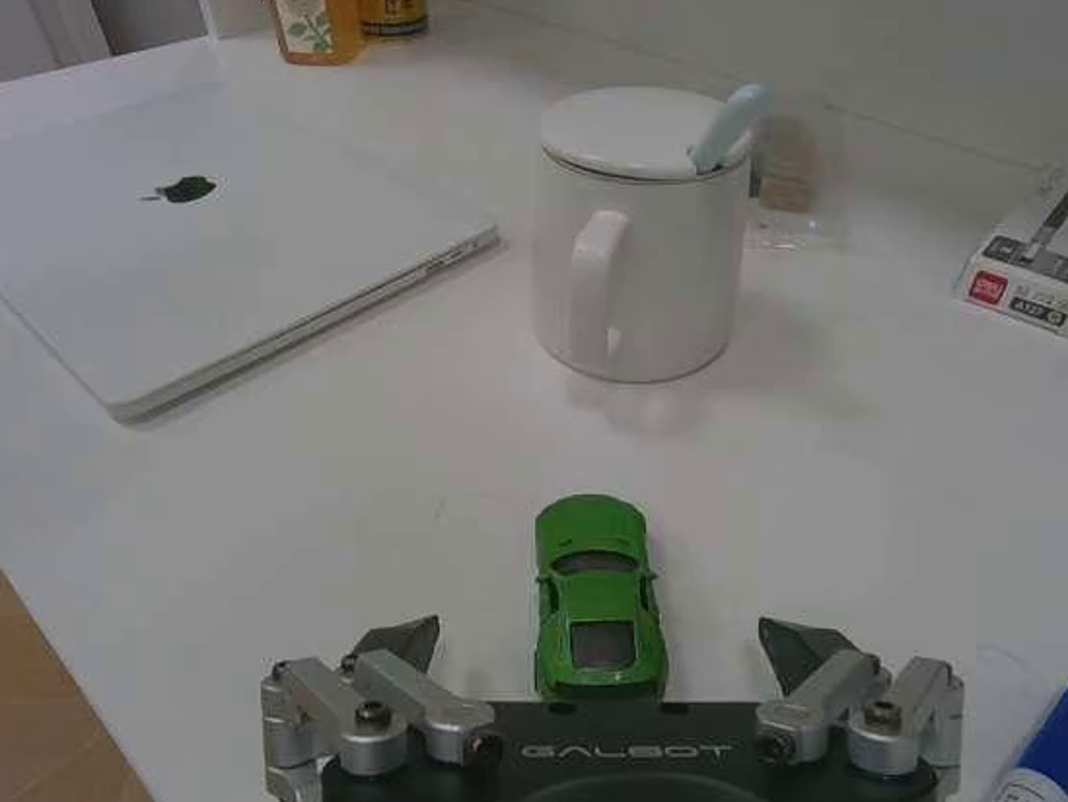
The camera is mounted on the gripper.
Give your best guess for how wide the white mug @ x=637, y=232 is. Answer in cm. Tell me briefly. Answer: I'd say 8.6 cm.
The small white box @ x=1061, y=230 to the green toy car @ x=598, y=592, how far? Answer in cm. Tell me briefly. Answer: ~33.2 cm
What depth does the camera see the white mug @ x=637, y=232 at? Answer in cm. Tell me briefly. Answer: About 27.9 cm.
